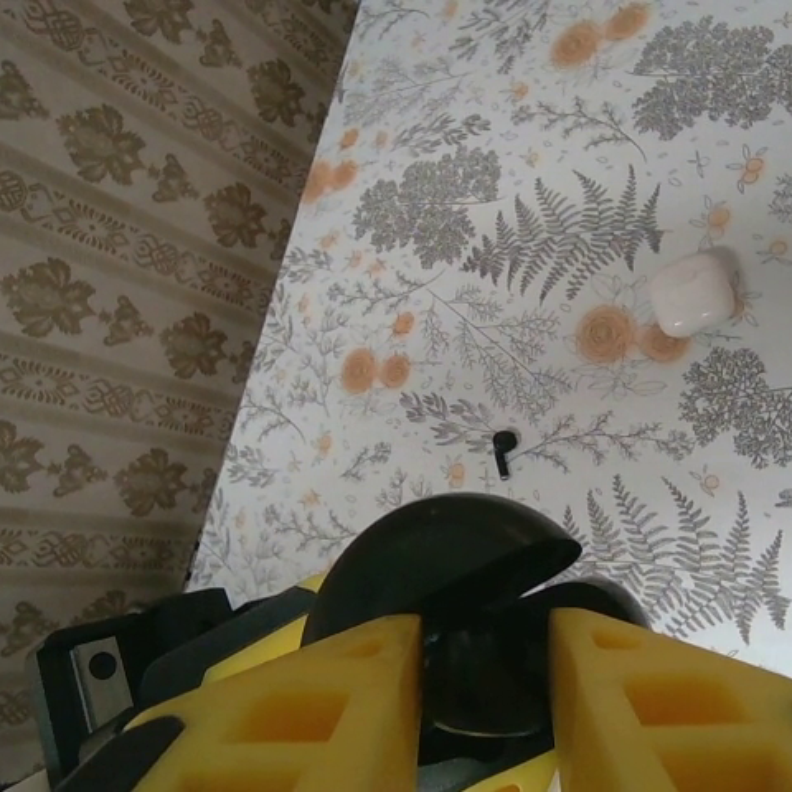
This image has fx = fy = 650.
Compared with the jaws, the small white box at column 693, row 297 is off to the right.
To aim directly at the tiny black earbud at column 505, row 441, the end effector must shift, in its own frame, down.
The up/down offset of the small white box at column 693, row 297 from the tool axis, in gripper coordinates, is 3.4 centimetres down.
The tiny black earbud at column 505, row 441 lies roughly 34.3 centimetres from the fingertips.
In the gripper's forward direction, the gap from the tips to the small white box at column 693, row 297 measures 29.1 centimetres.
